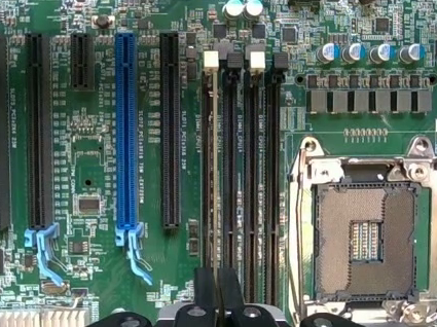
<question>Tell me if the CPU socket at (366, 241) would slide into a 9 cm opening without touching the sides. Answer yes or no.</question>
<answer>yes</answer>
